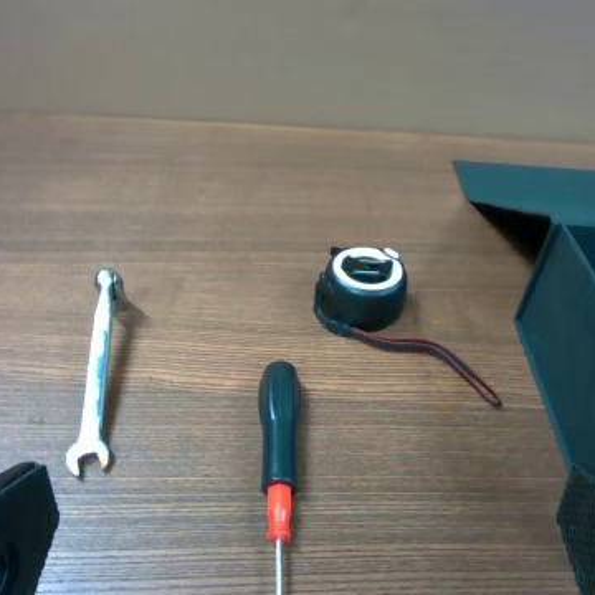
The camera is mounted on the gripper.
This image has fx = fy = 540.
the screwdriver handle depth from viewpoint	284 mm.
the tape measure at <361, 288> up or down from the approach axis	Down.
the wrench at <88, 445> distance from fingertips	205 mm.
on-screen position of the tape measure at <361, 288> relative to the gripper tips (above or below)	Above.
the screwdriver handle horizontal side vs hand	Left.
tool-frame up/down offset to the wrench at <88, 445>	Down by 109 mm.
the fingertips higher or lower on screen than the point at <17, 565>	Higher.
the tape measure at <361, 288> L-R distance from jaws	Right by 31 mm.
